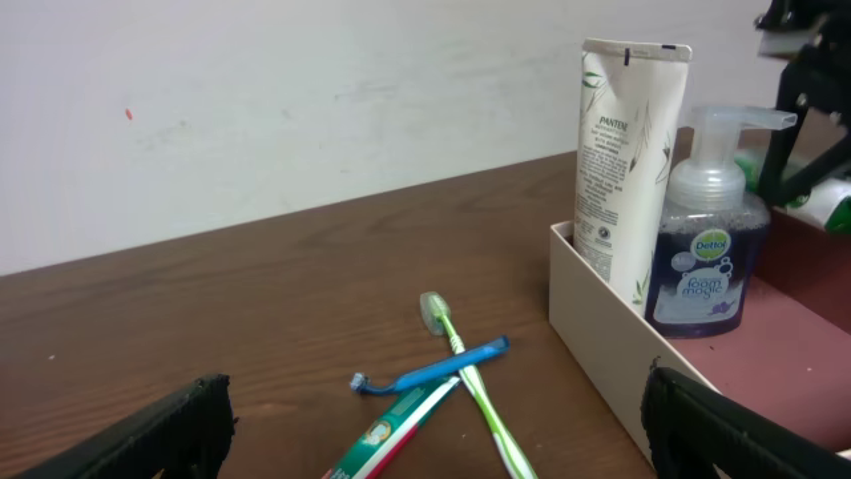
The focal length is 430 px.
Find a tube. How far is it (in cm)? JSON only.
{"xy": [633, 72], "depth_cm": 22.4}
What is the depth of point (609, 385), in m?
0.274
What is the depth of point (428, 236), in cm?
50.7
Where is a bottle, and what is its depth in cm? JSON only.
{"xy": [713, 226], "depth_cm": 27.4}
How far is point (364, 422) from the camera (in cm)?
29.9
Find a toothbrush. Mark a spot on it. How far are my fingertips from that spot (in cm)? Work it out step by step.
Where the fingertips would meet: at (425, 393), depth ≈ 9.5 cm
Toothbrush: at (447, 366), depth ≈ 31.3 cm
Forward = object depth - fingertip depth = 31.3 - 9.5 = 21.8 cm
Right of the fingertips ≈ 1.4 cm
Down from the fingertips ≈ 5.7 cm
Distance = sqrt(forward^2 + right^2 + down^2) = sqrt(21.8^2 + 1.4^2 + 5.7^2) = 22.6 cm
